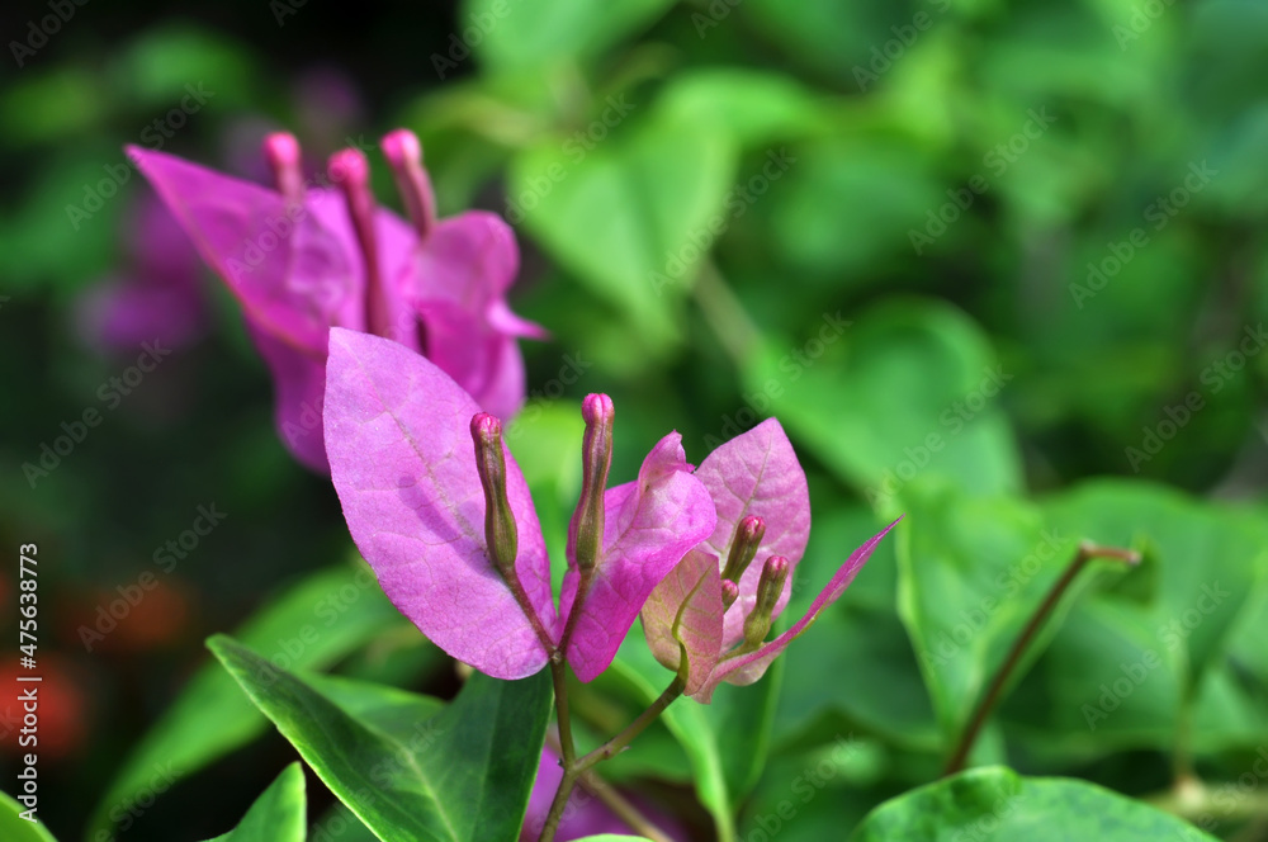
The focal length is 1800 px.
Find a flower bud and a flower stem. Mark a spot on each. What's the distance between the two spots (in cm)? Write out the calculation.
Flower bud: pixel (365, 235), depth ≈ 17.4 cm
Flower stem: pixel (1026, 641), depth ≈ 18.4 cm
Offset in the image plane ≈ 7.8 cm
Depth offset = 18.4 - 17.4 = 1.0 cm
Distance = √(offset in the image plane² + depth offset²) = √(7.8² + 1.0²) = 7.9 cm
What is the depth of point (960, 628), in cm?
20.1
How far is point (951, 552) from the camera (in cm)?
21.0
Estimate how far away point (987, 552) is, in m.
0.212
